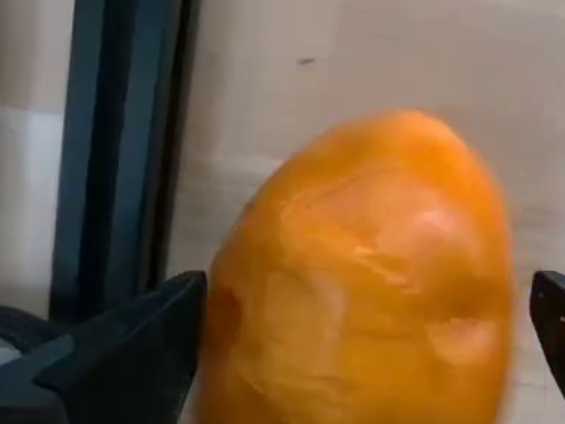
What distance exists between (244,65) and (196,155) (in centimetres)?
2.5

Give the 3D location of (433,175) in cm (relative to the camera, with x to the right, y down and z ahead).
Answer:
(3.0, -0.7, 9.4)

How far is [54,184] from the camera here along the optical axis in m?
0.122

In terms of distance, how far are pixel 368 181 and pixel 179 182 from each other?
0.053 meters

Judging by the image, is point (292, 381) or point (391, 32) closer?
point (292, 381)

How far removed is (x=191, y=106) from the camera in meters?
0.122

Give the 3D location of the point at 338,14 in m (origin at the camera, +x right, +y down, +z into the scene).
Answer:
(0.013, -0.046, 0.113)

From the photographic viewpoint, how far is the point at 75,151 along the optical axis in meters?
0.115

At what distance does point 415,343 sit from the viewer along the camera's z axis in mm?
90

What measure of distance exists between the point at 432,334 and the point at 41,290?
9.6 cm

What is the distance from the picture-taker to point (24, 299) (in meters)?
0.129

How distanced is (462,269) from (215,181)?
0.211ft

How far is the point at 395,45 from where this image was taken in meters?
0.113

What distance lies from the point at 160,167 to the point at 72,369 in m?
0.061

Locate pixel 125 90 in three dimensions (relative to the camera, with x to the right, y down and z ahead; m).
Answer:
(-0.035, -0.027, 0.113)

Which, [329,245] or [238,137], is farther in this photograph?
[238,137]

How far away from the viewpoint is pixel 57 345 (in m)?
0.074

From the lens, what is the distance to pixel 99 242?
0.393ft

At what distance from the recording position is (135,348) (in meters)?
0.078

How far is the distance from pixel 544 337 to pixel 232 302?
0.215 feet

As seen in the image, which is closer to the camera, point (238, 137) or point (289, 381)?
point (289, 381)
